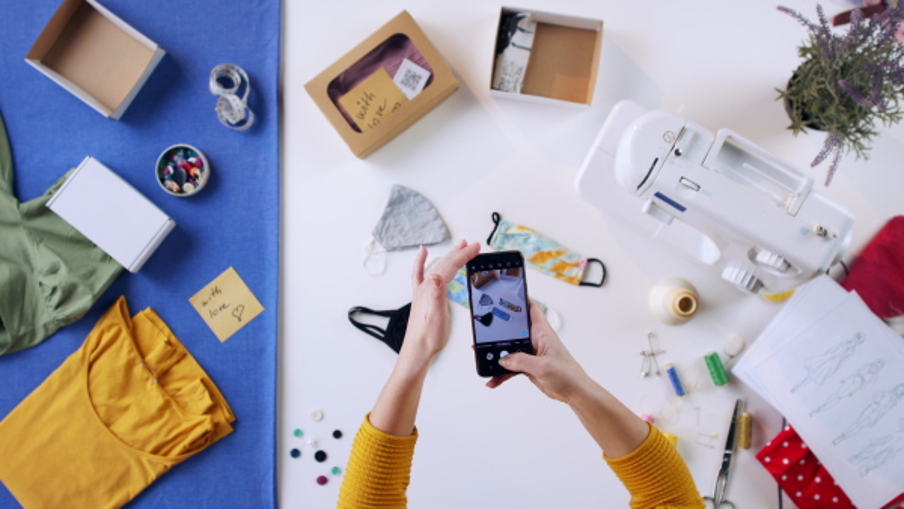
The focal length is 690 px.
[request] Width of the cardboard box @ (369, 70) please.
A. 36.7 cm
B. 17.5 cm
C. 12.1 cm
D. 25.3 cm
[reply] B. 17.5 cm
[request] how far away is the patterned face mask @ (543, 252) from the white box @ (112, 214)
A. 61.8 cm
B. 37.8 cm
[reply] A. 61.8 cm
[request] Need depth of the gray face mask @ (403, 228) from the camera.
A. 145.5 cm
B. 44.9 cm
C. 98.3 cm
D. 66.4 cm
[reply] C. 98.3 cm
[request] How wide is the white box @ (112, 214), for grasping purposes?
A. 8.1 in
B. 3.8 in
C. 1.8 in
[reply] B. 3.8 in
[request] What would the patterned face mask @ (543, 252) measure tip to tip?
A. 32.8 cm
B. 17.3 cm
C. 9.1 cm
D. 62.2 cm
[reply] B. 17.3 cm
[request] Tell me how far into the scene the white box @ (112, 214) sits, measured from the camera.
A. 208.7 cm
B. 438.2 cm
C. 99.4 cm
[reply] C. 99.4 cm
